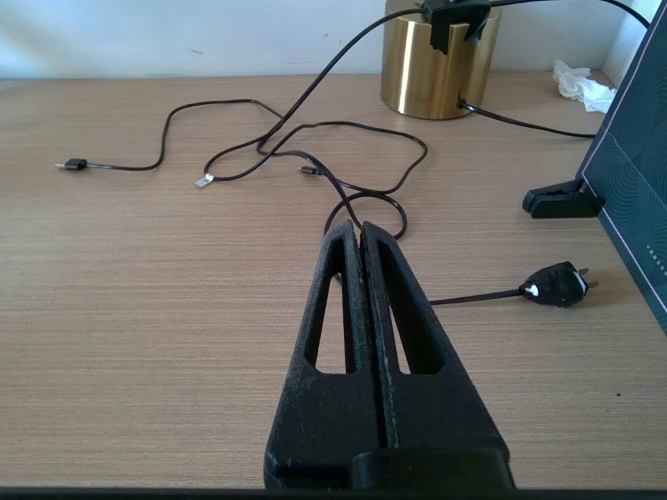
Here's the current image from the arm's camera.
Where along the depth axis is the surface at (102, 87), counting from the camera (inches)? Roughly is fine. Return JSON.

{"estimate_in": 23}

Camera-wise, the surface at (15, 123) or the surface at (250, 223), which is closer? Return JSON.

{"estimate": "surface at (250, 223)"}

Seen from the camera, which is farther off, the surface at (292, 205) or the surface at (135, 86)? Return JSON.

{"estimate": "surface at (135, 86)"}

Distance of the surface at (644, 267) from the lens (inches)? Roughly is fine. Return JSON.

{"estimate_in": 14}

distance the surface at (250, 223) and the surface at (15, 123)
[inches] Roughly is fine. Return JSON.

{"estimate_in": 14}

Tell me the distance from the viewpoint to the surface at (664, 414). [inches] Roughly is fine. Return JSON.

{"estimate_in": 12}

